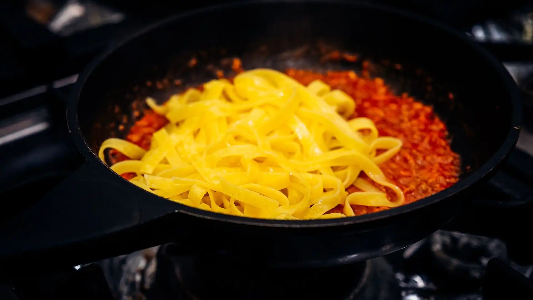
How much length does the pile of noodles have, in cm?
17.0 centimeters
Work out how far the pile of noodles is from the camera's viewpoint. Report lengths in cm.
35.0 centimeters
